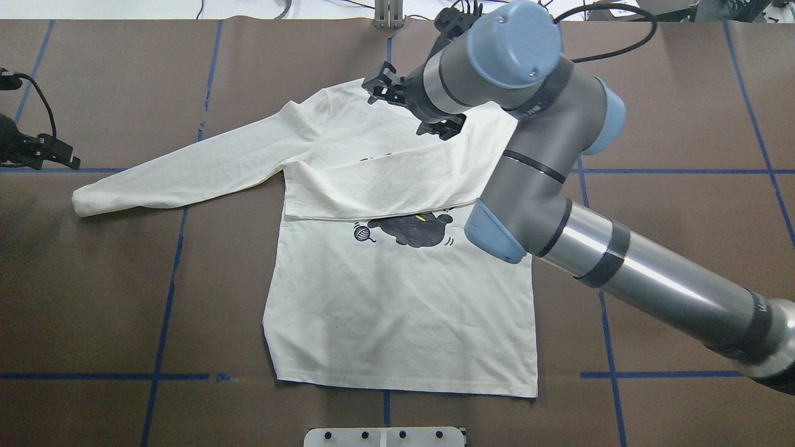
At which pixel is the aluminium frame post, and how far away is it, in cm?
(388, 13), 99.0 cm
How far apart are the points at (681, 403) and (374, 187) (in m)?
0.67
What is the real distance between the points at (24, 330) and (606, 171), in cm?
114.1
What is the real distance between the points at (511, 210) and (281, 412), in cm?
53.7
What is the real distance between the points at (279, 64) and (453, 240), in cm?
56.5
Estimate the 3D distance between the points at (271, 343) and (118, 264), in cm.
34.2
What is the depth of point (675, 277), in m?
0.46
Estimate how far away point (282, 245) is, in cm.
83.6
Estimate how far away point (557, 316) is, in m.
0.80
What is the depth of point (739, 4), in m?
1.15
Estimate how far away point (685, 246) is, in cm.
85.2
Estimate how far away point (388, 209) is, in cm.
86.1
